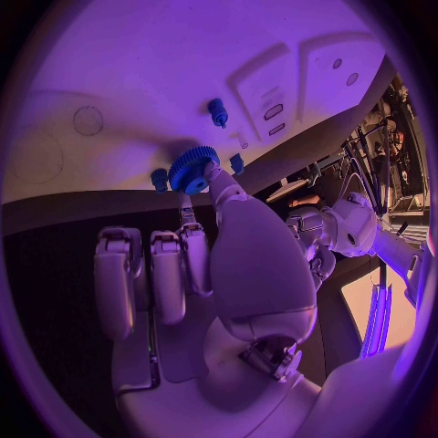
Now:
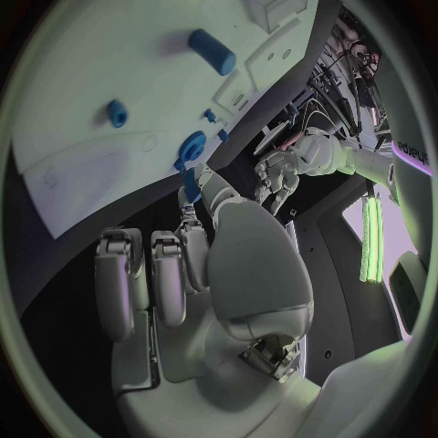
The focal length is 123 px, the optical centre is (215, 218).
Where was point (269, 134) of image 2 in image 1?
[286, 187]
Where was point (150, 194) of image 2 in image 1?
[119, 201]
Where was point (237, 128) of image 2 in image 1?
[259, 162]
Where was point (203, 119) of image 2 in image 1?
[205, 117]
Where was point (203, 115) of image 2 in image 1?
[207, 107]
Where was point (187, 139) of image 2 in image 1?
[173, 141]
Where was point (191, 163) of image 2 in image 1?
hidden
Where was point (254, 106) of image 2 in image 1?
[287, 142]
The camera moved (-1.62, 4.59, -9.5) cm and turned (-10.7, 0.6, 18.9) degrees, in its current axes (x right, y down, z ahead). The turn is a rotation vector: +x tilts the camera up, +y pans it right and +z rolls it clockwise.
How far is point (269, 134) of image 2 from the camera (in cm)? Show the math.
Same point in image 1: (286, 187)
Lens distortion: too large to triangulate
Depth: about 137.1 cm
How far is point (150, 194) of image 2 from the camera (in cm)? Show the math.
Same point in image 1: (119, 201)
Lens distortion: too large to triangulate
Depth: about 26.5 cm
